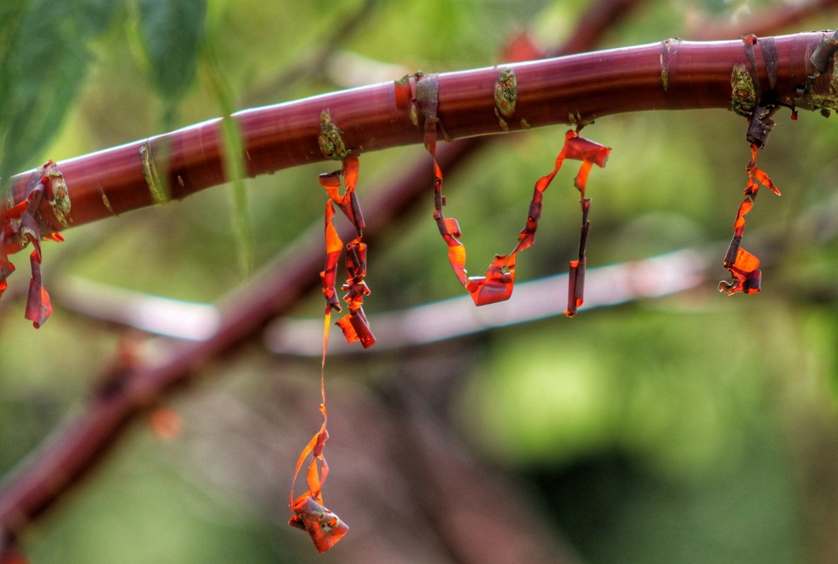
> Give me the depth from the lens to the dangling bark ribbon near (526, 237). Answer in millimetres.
Approximately 445 mm.
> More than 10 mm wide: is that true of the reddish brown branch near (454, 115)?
Yes
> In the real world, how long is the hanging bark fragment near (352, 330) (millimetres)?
Roughly 161 mm.
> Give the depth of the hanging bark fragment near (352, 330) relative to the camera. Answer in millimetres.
Estimated at 460 mm.
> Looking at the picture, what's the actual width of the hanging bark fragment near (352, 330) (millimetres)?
Around 18 mm across.
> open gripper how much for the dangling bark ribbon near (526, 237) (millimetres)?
It measures about 68 mm.
